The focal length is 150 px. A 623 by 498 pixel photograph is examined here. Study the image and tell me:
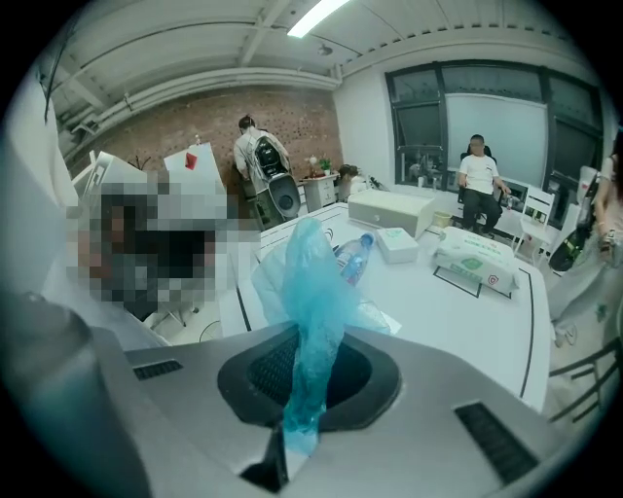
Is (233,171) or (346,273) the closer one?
(346,273)

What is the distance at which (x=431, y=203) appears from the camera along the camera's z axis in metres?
0.344

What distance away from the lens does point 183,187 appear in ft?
3.886

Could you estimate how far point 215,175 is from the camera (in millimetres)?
1340

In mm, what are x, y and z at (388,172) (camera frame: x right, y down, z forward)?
(1400, -1358, 2359)

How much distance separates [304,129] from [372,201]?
105.55 inches

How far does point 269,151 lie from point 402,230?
4.952 ft

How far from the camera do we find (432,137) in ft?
5.300

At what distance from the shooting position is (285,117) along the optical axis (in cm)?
196.8

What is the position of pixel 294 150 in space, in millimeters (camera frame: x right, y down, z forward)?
(-312, -1676, 2285)

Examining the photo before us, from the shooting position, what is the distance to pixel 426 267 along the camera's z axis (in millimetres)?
263

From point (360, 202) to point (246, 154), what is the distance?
1476 millimetres

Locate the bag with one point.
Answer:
[310, 291]

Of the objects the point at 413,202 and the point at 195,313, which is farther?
the point at 195,313

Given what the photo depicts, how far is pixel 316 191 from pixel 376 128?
63.05 inches

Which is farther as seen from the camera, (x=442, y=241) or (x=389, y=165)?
(x=389, y=165)

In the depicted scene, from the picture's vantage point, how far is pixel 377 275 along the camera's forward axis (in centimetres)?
27.2

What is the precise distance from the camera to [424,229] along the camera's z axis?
35.7 centimetres
